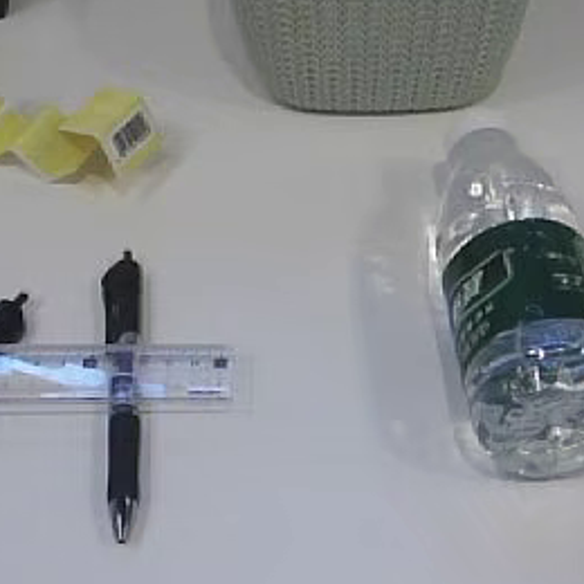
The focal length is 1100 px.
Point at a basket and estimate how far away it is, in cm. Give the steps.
Location: (382, 28)
Endpoints: (236, 15), (524, 15)
Apparent size = 524 - 236 = 288 px
Physical size ~ 13.5 cm
Distance = focal length * physical size / apparent size = 1100 * 13.5 / 288 = 51.6 cm
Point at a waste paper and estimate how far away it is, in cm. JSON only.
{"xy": [48, 124], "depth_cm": 52.0}
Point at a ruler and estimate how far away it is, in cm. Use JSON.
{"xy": [12, 380], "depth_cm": 43.0}
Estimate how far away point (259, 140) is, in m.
0.540
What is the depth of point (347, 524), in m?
0.401
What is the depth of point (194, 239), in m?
0.494
